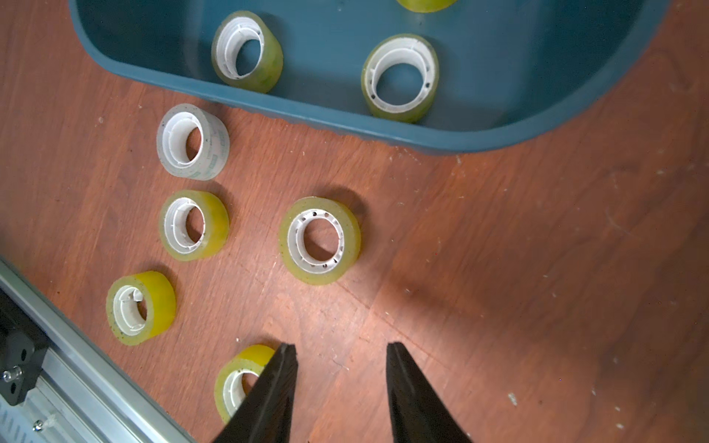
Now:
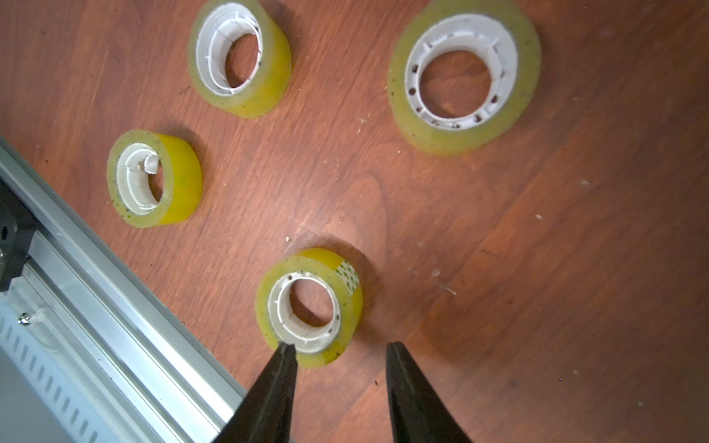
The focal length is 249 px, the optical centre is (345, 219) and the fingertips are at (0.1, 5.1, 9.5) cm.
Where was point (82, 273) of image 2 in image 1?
[86, 379]
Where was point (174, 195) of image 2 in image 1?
[155, 318]
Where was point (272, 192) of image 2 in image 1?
[224, 306]
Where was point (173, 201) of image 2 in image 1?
[154, 322]
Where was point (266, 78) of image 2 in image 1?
[210, 238]
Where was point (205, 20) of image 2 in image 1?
[169, 206]
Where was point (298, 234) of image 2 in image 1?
[245, 335]
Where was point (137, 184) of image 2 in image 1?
[129, 310]
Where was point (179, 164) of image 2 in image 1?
[157, 296]
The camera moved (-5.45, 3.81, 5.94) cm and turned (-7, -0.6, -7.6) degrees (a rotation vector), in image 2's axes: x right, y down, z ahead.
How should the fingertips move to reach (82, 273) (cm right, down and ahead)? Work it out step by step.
Same point in image 1: (86, 379)
Lens distortion: small, but non-square pixels can throw off triangulation
Estimated depth ~ 17.5 cm
Right of the camera ~ -18.6 cm
Down from the camera ~ 3.6 cm
From the fingertips = (right, down, depth) - fingertips = (-18.6, 3.6, 17.5) - (0.1, 5.1, 9.5) = (-18.7, -1.5, 8.0) cm
Between the fingers? no
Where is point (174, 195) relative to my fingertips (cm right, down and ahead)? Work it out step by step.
Same point in image 1: (155, 318)
Lens distortion: small, but non-square pixels can throw off triangulation
Estimated depth ~ 12.7 cm
Right of the camera = (x - centre x) * depth / focal length = (174 - 345) * 12.7 / 249 = -8.7 cm
Down from the camera = (y - centre y) * depth / focal length = (195 - 219) * 12.7 / 249 = -1.2 cm
From the fingertips = (right, down, depth) - fingertips = (-8.7, -1.2, 12.7) - (0.1, 5.1, 9.5) = (-8.8, -6.3, 3.2) cm
Between the fingers? no
